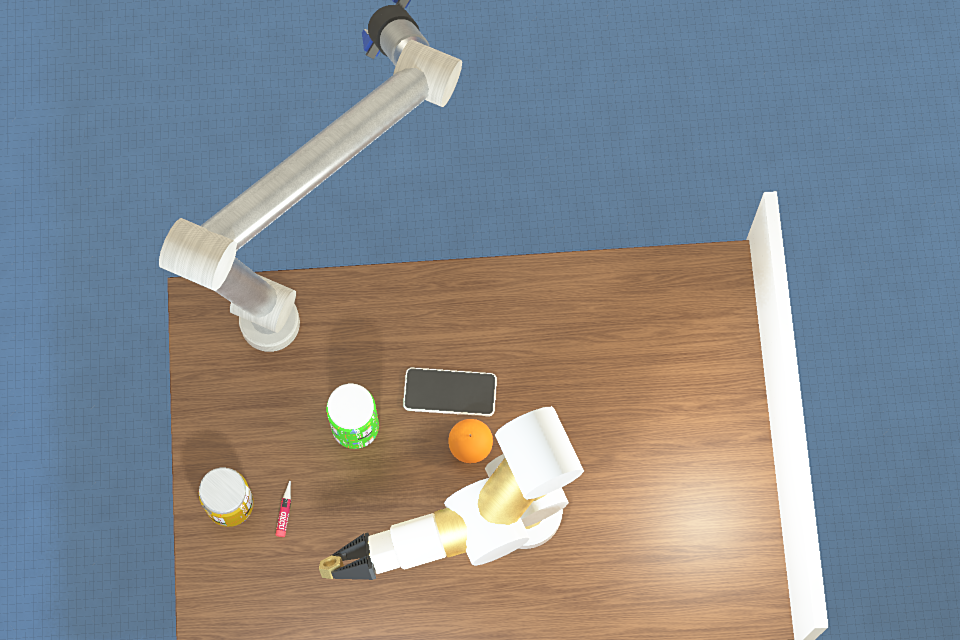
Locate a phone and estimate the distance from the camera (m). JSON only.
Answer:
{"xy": [450, 392], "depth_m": 3.318}

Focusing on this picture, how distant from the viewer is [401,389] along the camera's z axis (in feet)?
10.919

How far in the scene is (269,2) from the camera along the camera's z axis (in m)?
4.411

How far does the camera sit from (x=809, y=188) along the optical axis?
428.6 cm

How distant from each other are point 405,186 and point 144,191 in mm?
544

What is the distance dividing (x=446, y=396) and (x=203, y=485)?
0.419 m

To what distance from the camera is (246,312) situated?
3.222m

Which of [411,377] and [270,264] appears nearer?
[411,377]

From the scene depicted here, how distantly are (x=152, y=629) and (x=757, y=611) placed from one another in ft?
4.407

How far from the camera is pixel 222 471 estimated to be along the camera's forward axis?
125.39 inches

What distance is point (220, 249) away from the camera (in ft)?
8.973

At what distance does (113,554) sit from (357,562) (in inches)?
47.69

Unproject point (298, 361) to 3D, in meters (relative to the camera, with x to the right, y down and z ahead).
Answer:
(-0.295, 0.067, 3.342)

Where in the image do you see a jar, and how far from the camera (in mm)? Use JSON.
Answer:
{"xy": [352, 416], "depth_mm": 3176}

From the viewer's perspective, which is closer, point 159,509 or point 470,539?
point 470,539

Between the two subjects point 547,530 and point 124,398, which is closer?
point 547,530

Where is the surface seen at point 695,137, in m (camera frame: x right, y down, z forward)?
(0.453, -0.383, 4.320)

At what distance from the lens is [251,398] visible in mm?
3324

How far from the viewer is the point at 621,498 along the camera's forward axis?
327.5cm
